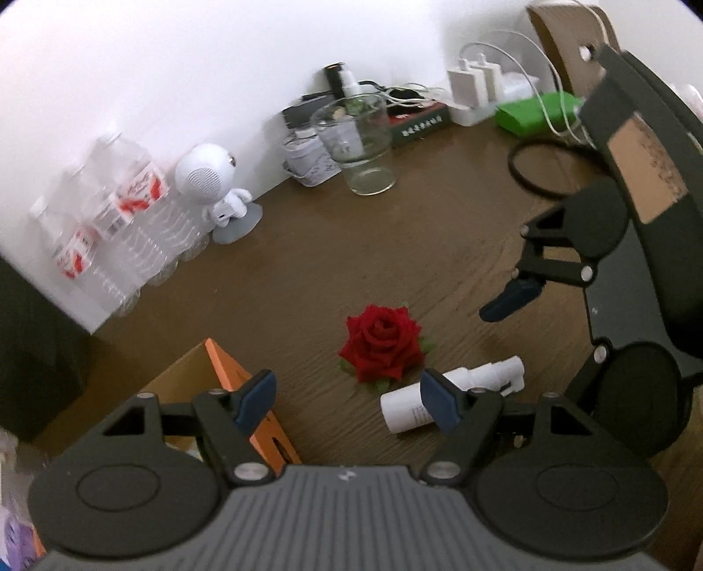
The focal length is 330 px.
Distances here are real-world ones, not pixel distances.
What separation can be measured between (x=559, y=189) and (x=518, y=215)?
0.233 feet

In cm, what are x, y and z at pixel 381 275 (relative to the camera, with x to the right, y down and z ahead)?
(2.9, -1.9, 30.2)

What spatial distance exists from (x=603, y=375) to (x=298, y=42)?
49.9cm

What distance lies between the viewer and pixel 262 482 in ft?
0.178

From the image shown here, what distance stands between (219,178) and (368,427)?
0.327 meters

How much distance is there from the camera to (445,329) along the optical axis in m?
0.248

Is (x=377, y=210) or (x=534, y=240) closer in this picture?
(x=534, y=240)

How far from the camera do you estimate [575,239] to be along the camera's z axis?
0.134 m

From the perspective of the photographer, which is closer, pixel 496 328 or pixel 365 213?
pixel 496 328

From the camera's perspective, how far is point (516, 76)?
44.3cm

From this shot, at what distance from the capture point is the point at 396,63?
0.445 meters

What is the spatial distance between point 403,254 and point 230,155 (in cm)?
26.0

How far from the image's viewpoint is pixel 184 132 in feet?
1.190

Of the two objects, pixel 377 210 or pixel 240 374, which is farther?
pixel 377 210

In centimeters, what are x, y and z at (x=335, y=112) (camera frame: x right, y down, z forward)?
(-1.7, -22.9, 36.4)

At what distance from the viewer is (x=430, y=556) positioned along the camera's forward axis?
0.113ft

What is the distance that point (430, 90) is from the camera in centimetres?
45.5

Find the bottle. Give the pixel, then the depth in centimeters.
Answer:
[406,408], 19.5 centimeters
